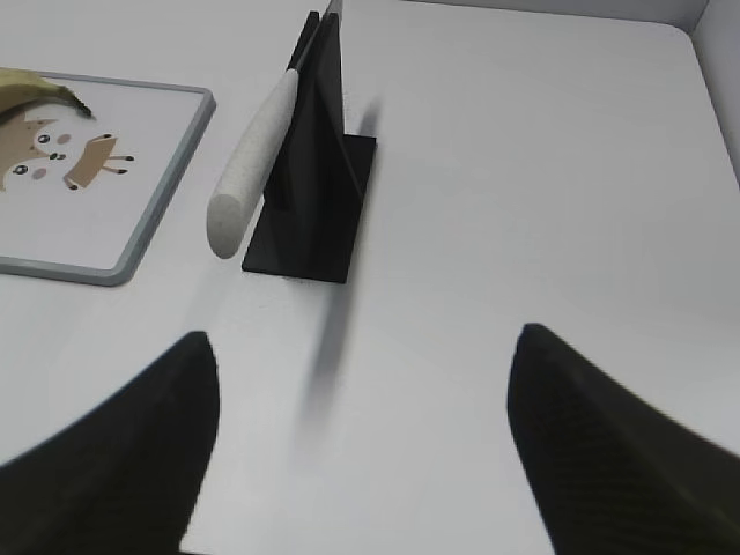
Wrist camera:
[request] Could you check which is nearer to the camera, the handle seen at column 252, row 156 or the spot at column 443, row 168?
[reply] The handle seen at column 252, row 156.
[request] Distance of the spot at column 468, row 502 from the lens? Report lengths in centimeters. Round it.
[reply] 34 centimeters.
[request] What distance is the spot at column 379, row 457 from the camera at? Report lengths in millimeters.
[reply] 349 millimeters.
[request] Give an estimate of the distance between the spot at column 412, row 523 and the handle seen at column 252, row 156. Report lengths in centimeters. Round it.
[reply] 22 centimeters.
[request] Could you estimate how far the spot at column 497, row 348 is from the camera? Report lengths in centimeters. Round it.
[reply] 39 centimeters.
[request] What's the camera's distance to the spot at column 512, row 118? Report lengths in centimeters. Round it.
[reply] 54 centimeters.
